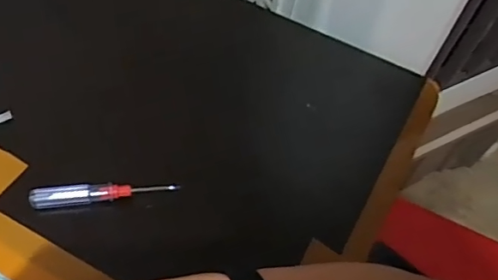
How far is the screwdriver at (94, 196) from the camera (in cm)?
42.9
